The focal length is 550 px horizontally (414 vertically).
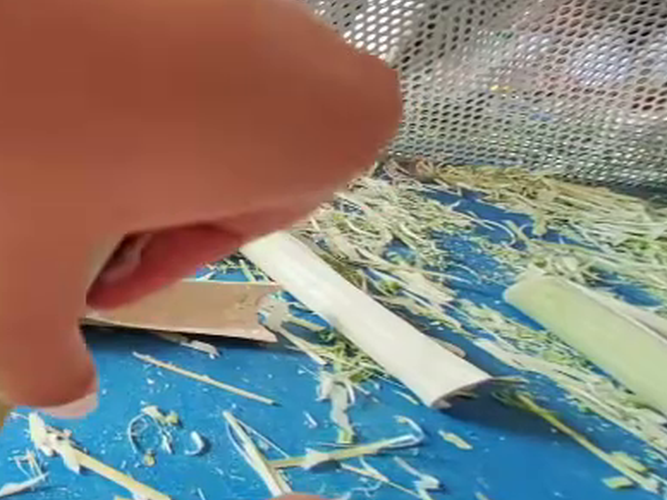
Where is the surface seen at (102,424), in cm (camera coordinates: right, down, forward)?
(-7.7, 9.6, 22.4)

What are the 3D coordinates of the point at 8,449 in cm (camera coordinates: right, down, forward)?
(-10.1, 10.2, 18.9)

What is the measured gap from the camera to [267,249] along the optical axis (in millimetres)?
392

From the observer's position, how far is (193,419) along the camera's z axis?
252mm

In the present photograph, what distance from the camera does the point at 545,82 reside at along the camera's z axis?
77.7cm

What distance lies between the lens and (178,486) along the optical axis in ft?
0.718

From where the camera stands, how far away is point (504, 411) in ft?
1.215

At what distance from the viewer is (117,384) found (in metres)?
0.247

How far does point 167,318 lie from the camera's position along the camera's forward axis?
0.300m

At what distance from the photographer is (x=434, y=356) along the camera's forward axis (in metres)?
0.337

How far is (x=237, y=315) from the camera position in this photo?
0.326m

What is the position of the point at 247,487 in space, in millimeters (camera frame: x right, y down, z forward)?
(-27, 117, 236)
